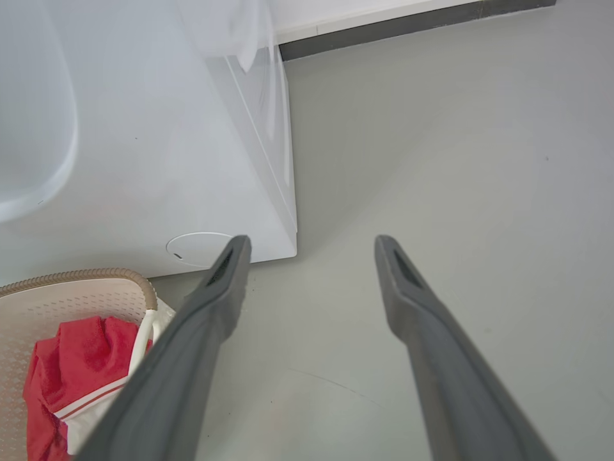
which one is more distant pixel [377, 105] or pixel [197, 230]

Pixel [377, 105].

How far is pixel [37, 297] from me, looking through this camera? Round it.

42 cm.

Of the two, pixel [257, 104] and pixel [252, 37], which one is farther back?

Pixel [252, 37].

Let me know the depth of pixel [141, 109]. Round it.

24 cm.

Depth estimate for pixel [239, 225], please. Round it.

39 cm.

